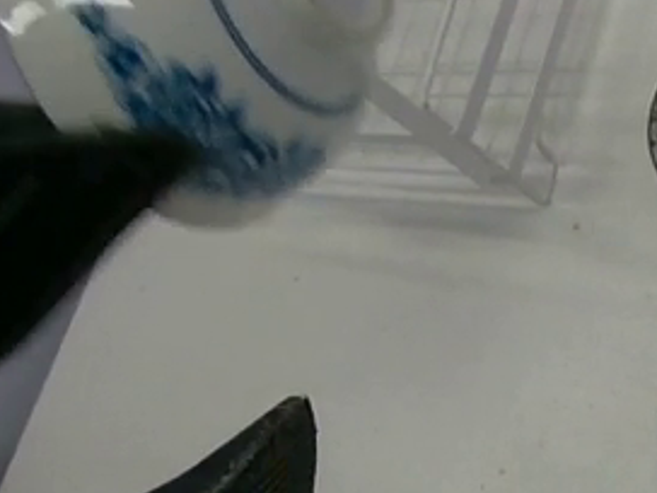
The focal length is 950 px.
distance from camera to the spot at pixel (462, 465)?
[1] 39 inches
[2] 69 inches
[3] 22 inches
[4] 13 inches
3
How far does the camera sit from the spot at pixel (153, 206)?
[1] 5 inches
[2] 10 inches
2
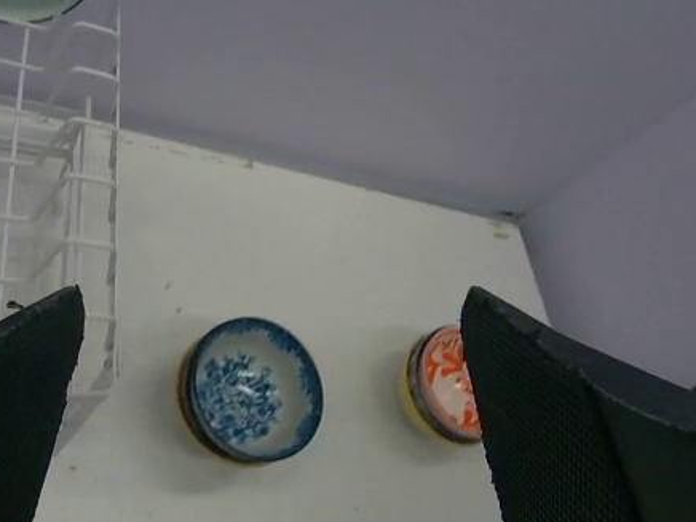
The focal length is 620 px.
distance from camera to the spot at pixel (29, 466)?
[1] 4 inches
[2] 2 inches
1
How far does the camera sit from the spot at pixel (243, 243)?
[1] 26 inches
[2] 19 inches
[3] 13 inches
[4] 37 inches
1
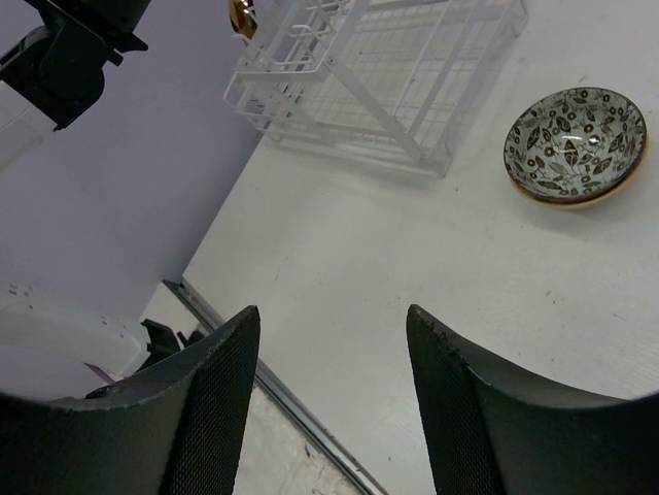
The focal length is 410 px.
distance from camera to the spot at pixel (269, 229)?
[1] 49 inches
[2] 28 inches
2
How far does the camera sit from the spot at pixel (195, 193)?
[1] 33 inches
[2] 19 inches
1
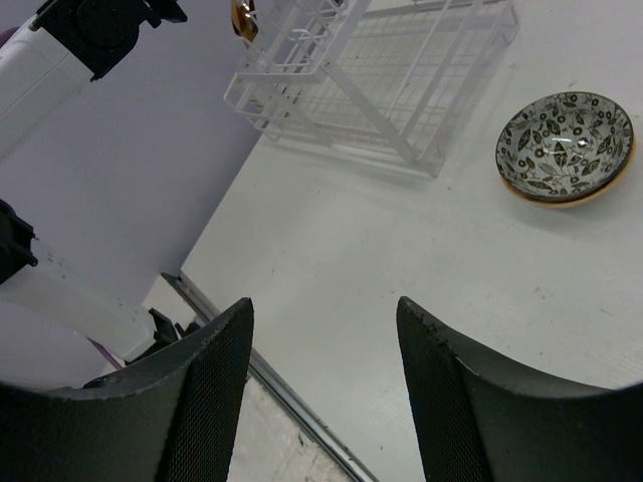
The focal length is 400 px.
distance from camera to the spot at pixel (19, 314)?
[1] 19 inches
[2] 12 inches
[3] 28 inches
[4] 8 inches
3
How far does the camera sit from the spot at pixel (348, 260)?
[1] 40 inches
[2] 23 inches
2
